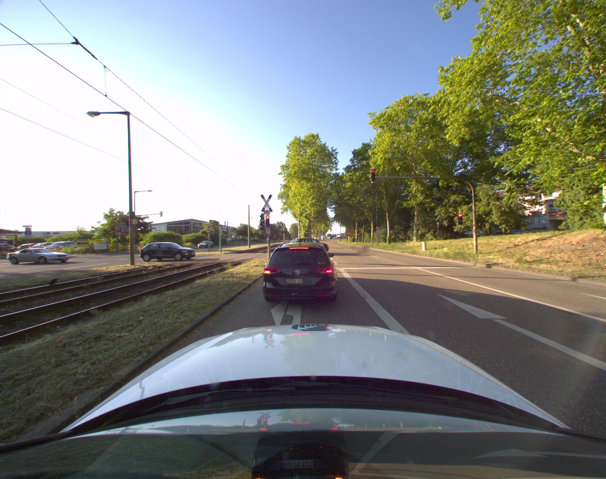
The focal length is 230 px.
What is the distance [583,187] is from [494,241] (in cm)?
615

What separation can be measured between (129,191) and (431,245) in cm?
2631

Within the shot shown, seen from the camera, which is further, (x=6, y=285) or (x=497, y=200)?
(x=497, y=200)

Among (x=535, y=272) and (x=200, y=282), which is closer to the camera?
(x=200, y=282)

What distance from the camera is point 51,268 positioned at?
15507 millimetres

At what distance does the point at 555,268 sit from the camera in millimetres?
9079

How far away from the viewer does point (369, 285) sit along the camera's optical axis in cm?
746

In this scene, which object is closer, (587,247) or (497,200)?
(587,247)

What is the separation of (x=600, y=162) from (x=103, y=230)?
174 feet

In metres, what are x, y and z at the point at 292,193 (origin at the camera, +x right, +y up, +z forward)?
(-2.78, 8.22, 42.46)

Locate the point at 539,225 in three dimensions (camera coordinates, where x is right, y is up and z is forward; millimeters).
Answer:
(50616, 2660, 49424)

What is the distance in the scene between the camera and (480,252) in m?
15.2

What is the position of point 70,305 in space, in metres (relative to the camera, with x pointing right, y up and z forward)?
(-6.17, -1.74, 5.92)

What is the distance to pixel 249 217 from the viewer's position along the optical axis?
1702 inches

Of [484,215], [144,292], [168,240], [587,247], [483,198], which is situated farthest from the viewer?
[168,240]

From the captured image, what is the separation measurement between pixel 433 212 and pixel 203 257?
31.8 m

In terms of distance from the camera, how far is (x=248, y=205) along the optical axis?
43085mm

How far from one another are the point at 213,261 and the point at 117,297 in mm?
9827

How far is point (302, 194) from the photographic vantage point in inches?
1385

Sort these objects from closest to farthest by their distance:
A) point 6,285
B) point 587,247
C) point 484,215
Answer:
point 6,285 < point 587,247 < point 484,215

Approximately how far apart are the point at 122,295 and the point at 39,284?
16.4 feet

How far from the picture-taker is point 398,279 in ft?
27.4

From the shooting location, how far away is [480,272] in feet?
32.2
